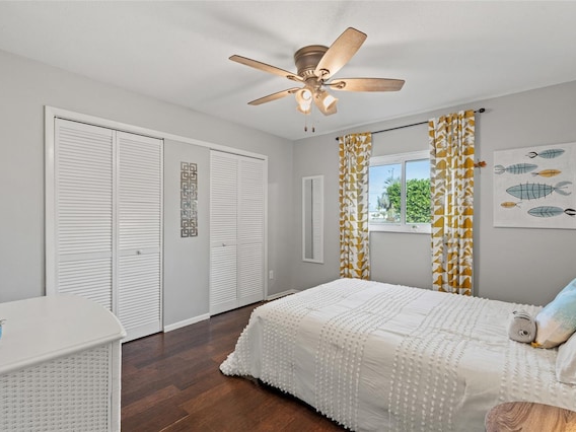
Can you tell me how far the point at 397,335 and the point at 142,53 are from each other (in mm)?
2748

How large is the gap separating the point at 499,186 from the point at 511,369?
225 cm

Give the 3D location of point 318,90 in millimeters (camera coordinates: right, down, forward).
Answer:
(236, -954, 2241)

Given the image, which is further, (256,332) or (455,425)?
(256,332)

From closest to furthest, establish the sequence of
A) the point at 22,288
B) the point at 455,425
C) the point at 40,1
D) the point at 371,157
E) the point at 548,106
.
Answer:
the point at 455,425 → the point at 40,1 → the point at 22,288 → the point at 548,106 → the point at 371,157

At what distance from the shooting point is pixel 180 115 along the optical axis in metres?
3.42

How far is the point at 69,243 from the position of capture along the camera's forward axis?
2638mm

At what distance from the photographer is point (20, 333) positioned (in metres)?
1.23

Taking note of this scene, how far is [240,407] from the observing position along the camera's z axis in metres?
2.03

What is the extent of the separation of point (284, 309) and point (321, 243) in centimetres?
234

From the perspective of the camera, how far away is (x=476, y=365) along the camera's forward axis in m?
1.48

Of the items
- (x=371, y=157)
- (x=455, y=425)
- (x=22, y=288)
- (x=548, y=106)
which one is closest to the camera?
(x=455, y=425)

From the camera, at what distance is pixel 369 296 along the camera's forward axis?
8.75 ft

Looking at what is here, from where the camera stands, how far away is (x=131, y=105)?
9.89 feet

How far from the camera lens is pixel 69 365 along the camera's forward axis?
1147 mm

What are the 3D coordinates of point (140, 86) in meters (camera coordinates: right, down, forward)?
(-1.46, -1.28, 2.90)

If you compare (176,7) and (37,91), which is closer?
(176,7)

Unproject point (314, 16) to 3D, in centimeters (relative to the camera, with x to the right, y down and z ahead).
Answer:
(17, -124, 184)

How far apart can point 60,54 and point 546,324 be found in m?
3.81

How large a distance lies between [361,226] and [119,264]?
293 centimetres

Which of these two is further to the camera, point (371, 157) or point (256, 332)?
point (371, 157)

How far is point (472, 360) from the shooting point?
152cm

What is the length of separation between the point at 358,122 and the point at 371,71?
56.4 inches
